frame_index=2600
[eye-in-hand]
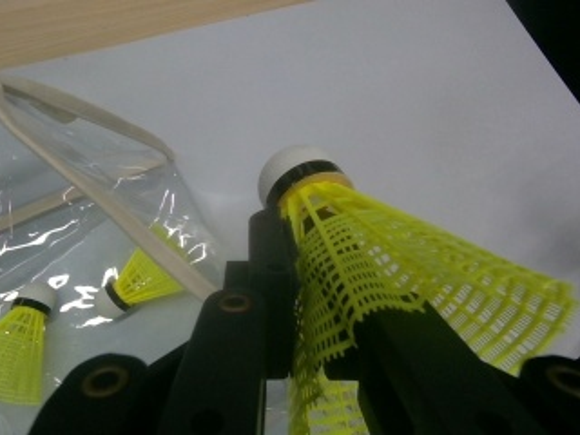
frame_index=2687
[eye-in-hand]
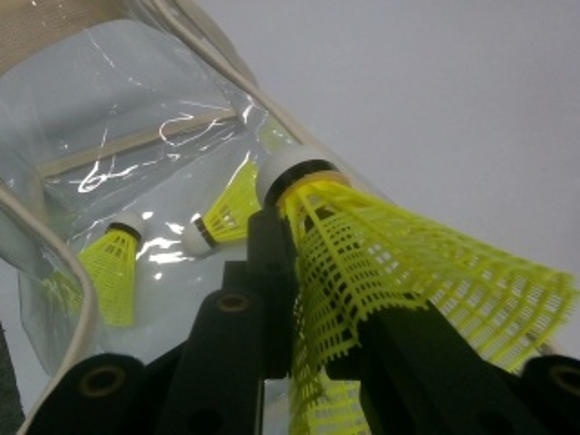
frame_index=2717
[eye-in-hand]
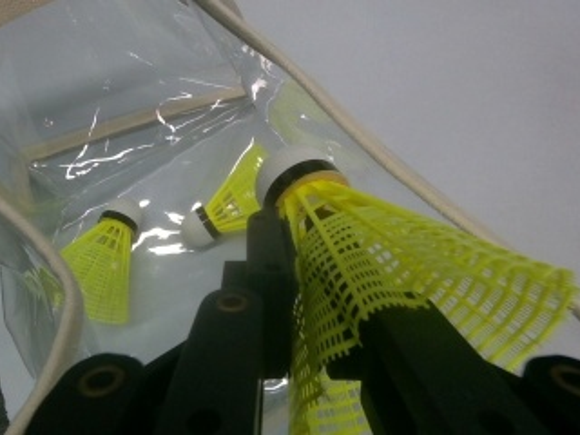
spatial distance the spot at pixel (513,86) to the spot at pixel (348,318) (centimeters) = 44.8
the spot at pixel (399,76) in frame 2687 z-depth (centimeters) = 42.6
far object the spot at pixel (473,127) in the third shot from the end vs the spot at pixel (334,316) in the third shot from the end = spot at pixel (473,127) in the third shot from the end
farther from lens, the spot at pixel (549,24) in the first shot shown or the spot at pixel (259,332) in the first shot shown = spot at pixel (549,24) in the first shot shown
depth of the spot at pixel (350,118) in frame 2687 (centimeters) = 39.5
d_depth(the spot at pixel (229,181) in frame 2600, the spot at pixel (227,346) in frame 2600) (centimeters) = 31.3
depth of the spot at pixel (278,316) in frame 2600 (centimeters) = 8.1
